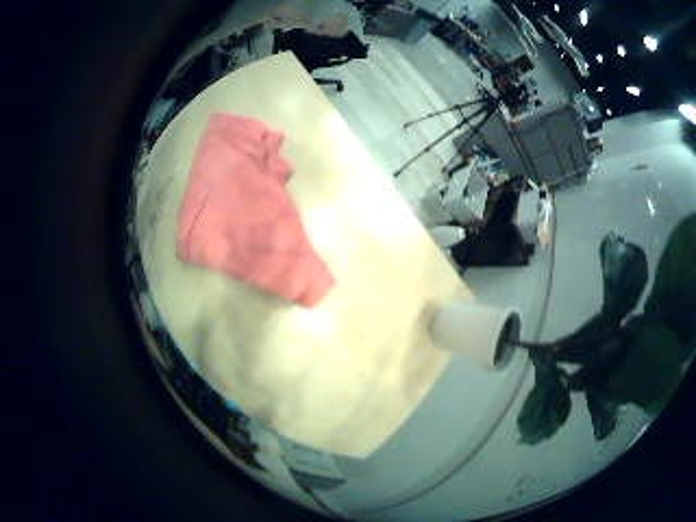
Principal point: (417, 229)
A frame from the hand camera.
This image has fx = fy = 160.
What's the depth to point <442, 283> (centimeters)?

50.1 cm

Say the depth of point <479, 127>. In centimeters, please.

106.9 cm

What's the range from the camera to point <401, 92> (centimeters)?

154.1 cm

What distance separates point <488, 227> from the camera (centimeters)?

109.9 cm

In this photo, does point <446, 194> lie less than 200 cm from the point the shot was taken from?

Yes

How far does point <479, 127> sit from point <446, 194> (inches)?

23.6 in

